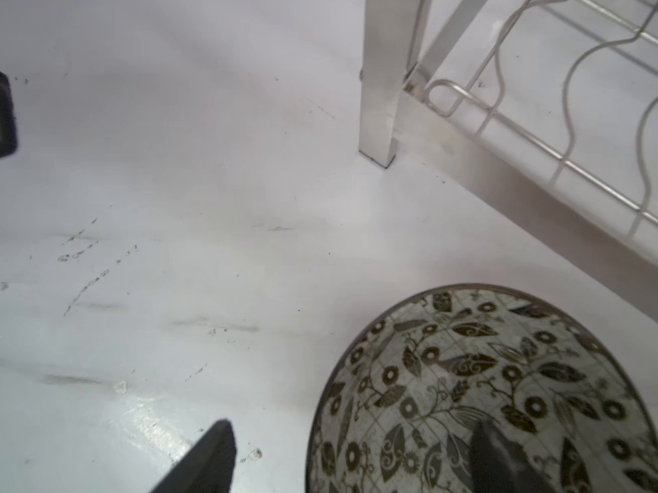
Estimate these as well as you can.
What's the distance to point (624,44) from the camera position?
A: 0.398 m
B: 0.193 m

B

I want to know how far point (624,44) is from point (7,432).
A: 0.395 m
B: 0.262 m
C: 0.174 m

A

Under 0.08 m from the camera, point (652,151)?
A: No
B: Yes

A

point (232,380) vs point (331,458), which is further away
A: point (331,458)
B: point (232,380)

B

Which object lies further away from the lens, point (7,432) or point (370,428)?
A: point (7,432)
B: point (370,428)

A

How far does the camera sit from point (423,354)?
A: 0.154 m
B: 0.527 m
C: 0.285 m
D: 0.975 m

A

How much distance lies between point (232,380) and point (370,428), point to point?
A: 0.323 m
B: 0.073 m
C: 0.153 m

B

